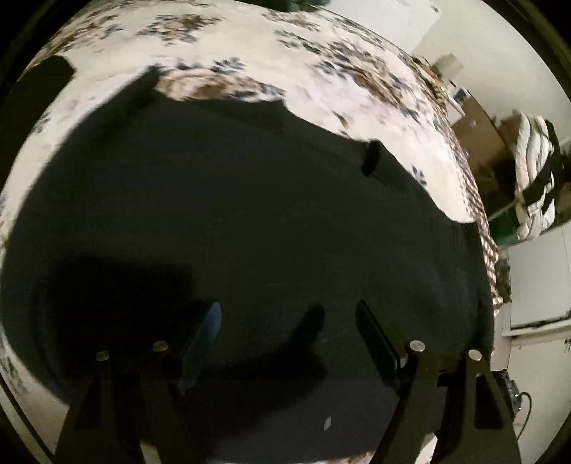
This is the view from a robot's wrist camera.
1. How far is point 210,208 from where the picture was taken? Measure in mm. Reply in plain English.
Roughly 139 mm.
2. how far between point 210,208 and point 192,266
Measure in mm. Reply in plain English.
It's about 41 mm.
3. From this vantage point, how far off is point 280,160? Measure in mm. Reply in plain English.
Looks like 174 mm.
